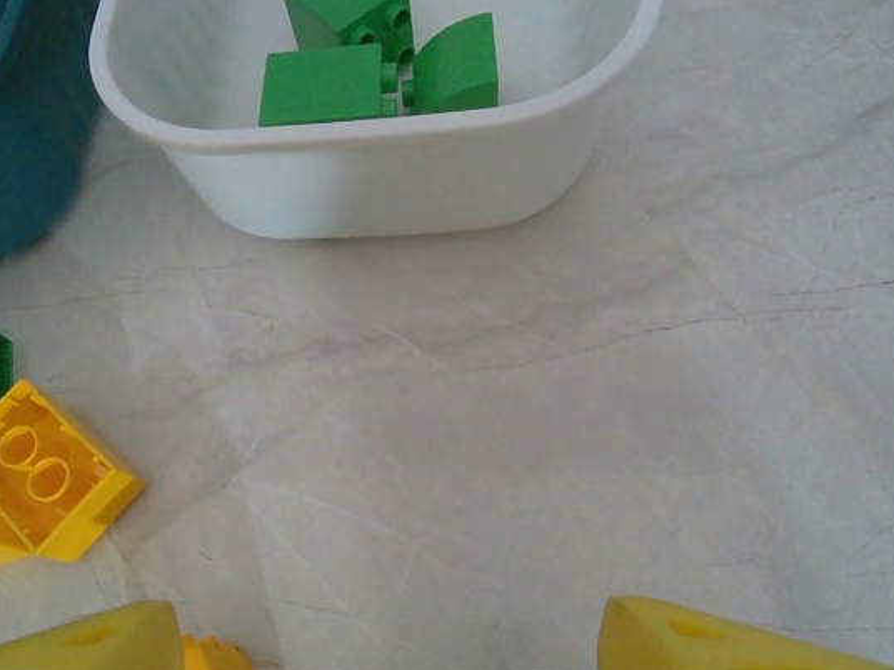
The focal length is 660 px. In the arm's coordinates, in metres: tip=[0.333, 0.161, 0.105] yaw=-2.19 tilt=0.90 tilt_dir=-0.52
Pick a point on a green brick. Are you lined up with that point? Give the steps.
Green brick: pixel (321, 85)
Going straight down, the gripper lands at: (431, 660)
Offset right in the picture ≈ -0.025 m
Offset up in the picture ≈ 0.165 m
Picture right, in the arm's axes = (cos(yaw), sin(yaw)) = (cos(-2.19), sin(-2.19)) = (-0.580, -0.814)
Picture up, in the arm's axes = (-sin(yaw), cos(yaw)) = (0.814, -0.580)
Move = offset right * picture right + offset up * picture up = -0.025 * (-0.580, -0.814) + 0.165 * (0.814, -0.580) = (0.149, -0.075) m
Goal = tip + move = (0.333, 0.161) + (0.149, -0.075) = (0.482, 0.086) m
Length of the move = sqrt(0.149^2 + (-0.075)^2) = 0.167 m
Lined up (within 0.02 m)? 0.167 >= 0.02, so no
